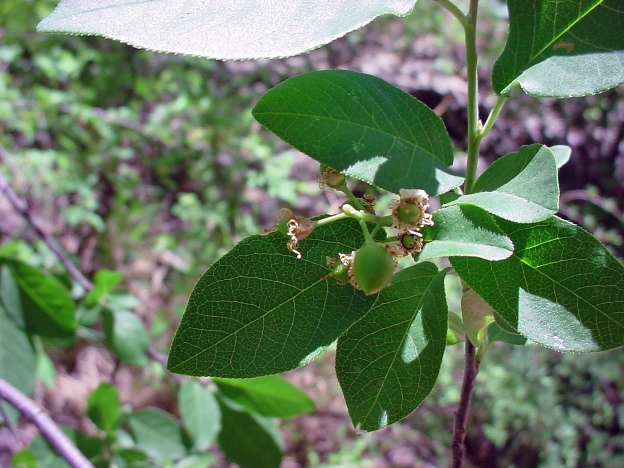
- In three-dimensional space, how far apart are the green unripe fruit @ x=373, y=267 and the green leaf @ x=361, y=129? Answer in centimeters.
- roughly 2.8 centimeters
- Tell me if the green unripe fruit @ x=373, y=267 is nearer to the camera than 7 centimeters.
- no
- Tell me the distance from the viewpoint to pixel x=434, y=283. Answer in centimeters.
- roughly 15.8 centimeters
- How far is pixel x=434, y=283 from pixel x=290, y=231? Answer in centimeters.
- roughly 3.4 centimeters
